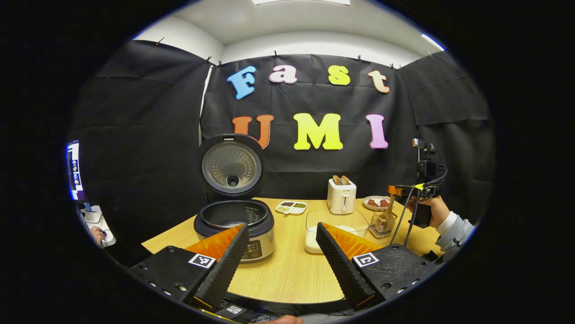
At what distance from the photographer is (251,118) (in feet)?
3.153

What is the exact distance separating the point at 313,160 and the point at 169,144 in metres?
1.001

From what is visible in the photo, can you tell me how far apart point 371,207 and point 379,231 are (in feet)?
0.823

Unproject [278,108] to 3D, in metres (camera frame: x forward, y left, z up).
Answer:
(0.947, 0.062, 0.441)

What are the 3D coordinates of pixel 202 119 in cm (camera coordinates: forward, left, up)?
(94.9, 67.4, 39.9)

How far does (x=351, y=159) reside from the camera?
915 mm

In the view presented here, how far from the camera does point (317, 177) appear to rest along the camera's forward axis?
947mm

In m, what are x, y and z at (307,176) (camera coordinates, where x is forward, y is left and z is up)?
(0.953, -0.134, -0.095)

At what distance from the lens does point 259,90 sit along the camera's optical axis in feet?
3.090

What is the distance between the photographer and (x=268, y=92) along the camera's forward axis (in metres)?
0.940

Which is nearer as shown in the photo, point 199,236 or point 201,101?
point 199,236

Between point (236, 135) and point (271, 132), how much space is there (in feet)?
1.960

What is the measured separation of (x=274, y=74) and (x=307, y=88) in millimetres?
299

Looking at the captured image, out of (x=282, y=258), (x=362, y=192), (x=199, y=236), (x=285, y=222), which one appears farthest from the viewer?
(x=362, y=192)

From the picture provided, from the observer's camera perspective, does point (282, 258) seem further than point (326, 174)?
No

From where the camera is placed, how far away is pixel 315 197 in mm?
956

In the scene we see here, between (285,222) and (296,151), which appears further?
(296,151)

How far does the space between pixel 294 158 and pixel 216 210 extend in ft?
2.161

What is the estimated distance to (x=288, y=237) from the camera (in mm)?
449

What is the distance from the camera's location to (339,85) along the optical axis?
86.9 cm

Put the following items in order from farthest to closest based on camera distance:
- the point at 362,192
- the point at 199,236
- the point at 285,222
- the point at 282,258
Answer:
the point at 362,192
the point at 285,222
the point at 282,258
the point at 199,236

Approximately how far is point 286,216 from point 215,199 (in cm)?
33.7

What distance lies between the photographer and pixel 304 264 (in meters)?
0.295
